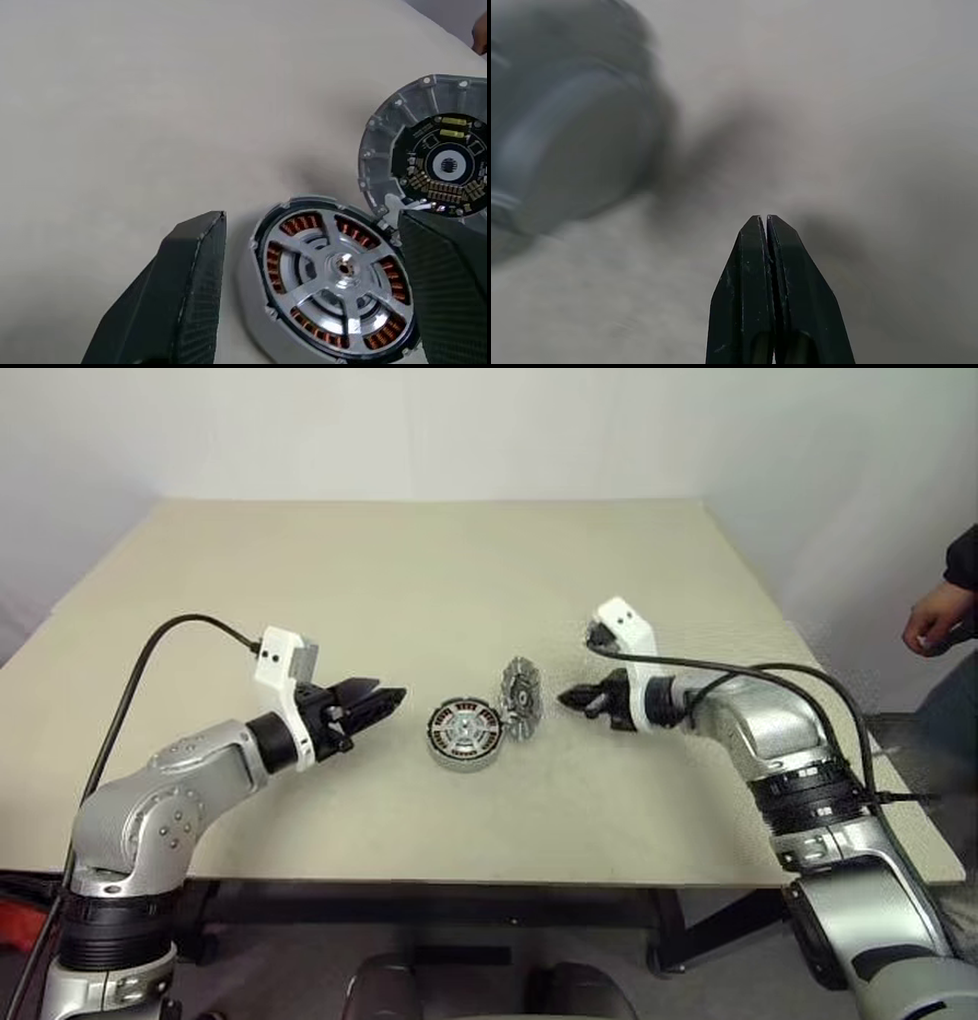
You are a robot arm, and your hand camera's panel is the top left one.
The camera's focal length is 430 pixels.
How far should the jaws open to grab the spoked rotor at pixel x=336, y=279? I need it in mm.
Roughly 70 mm
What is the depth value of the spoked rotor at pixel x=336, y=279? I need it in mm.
Roughly 184 mm
